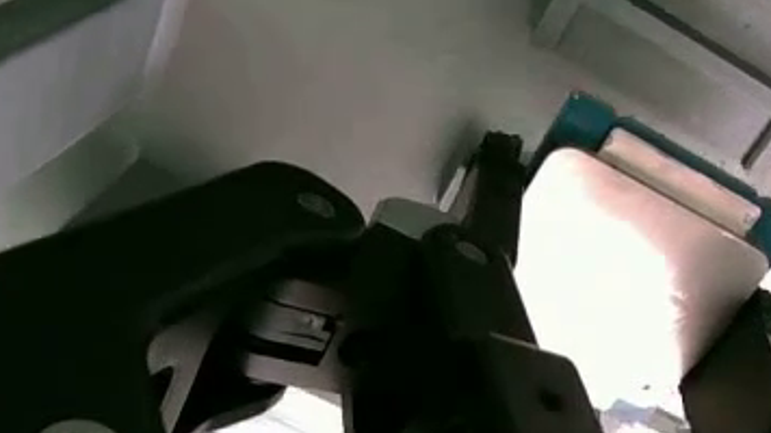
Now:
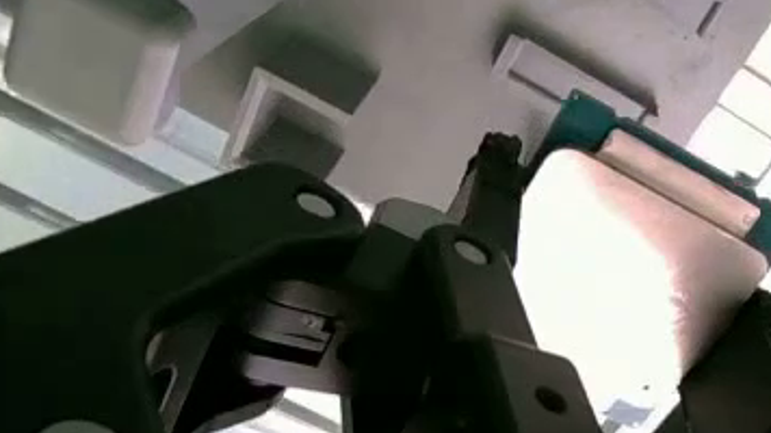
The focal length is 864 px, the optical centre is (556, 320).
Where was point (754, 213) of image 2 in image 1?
moved
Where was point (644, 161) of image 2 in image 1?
moved
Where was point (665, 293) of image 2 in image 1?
moved
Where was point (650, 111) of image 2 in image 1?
hidden
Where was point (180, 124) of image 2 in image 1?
out of view
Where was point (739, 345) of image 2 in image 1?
on the gripper
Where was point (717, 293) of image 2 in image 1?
moved
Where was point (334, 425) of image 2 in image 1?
out of view
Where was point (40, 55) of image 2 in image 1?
out of view
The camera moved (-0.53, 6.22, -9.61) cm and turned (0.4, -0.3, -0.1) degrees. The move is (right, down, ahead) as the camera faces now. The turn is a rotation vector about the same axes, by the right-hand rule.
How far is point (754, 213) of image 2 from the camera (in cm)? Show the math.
In image 1: it moved, so can't triangulate
Depth ≈ 13.9 cm
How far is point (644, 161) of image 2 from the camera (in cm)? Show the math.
In image 1: it moved, so can't triangulate
Depth ≈ 13.3 cm
